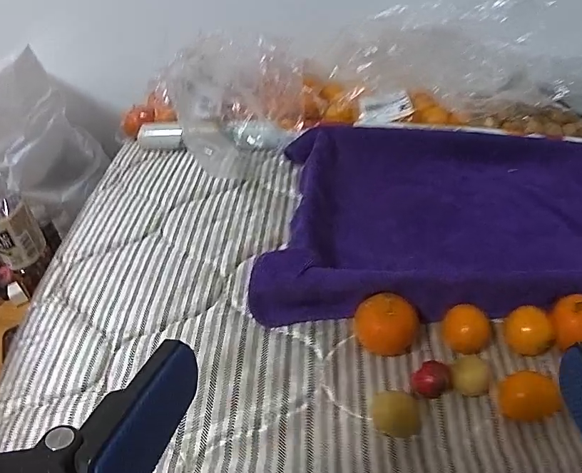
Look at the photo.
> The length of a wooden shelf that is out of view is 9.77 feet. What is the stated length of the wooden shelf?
9.77 feet
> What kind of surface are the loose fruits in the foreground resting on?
A striped, quilted fabric surface
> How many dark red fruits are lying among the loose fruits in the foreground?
There is one dark red fruit.
> Say the depth of the spot at pixel (77, 113). Measure in millimeters. Format: JSON
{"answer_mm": 624}
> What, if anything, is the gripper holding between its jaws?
Nothing
> Which object, the spot at pixel (83, 372) or the purple towel-lined tray at (478, 215), has more distance to the camera? Format: JSON
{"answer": "purple towel-lined tray at (478, 215)"}
